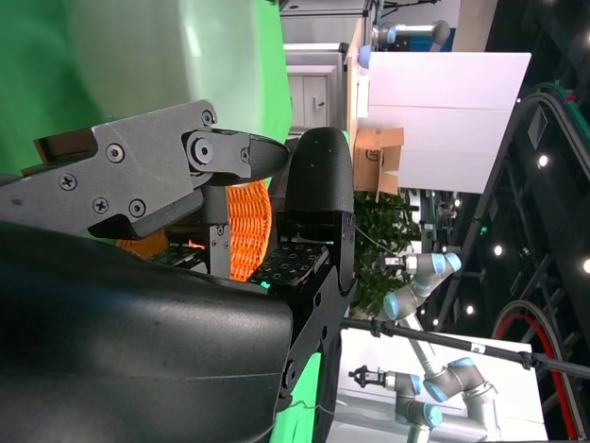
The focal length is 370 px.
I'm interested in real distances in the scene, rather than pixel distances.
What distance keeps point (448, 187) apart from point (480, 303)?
323.0cm

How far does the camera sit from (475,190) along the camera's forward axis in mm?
2956

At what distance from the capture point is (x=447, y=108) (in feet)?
8.144

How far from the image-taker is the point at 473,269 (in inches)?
221.18

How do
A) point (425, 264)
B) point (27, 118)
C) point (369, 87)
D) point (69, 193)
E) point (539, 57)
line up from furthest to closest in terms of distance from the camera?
1. point (539, 57)
2. point (369, 87)
3. point (425, 264)
4. point (27, 118)
5. point (69, 193)

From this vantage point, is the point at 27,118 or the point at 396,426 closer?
the point at 27,118

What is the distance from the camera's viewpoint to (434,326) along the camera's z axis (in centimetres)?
552.9

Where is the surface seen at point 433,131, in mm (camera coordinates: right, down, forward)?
(1001, -648, 2634)

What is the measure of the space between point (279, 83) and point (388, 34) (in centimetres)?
220.1

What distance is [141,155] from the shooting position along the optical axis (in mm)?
100

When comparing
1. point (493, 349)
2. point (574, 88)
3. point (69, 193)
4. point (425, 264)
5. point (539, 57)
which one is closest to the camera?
point (69, 193)

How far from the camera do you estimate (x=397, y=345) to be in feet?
6.584

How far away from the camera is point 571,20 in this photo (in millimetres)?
4222

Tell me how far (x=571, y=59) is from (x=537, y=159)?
3.890 ft

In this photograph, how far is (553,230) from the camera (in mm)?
4120

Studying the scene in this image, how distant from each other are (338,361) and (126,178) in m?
1.423

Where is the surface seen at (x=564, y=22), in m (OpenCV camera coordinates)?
(3.247, -2.408, 4.369)

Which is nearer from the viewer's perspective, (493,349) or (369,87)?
(493,349)

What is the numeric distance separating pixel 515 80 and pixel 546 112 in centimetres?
295.9

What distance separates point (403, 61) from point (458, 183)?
1131 millimetres

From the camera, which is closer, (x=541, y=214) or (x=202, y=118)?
(x=202, y=118)

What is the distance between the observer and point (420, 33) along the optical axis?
262.5 cm

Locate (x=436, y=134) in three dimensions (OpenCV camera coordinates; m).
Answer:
(1.025, -0.630, 2.642)
